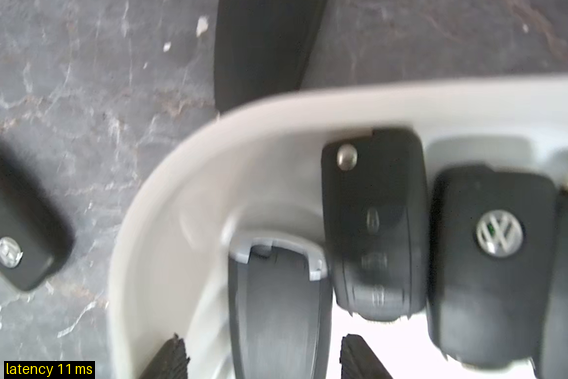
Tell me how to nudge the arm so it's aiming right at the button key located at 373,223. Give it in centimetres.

3.6cm to the right and 2.6cm up to line up with the button key located at 373,223.

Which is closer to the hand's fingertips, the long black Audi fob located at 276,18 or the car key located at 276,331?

The car key is the nearer one.

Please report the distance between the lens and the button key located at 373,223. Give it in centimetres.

Looks like 10.8cm.

